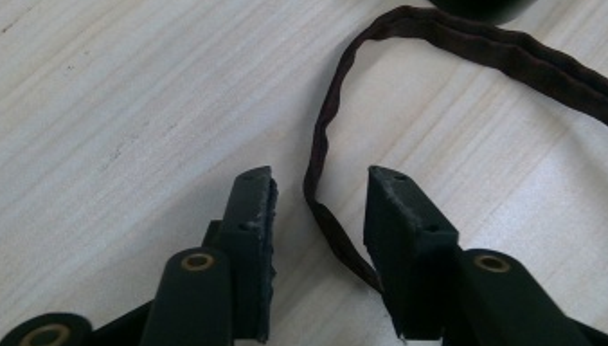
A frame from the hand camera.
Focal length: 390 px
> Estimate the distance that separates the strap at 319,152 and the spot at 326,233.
1.0 inches
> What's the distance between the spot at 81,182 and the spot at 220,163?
1.7 inches
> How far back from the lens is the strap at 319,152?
4.8 inches
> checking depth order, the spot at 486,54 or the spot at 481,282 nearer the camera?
the spot at 481,282
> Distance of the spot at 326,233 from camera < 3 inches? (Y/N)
N
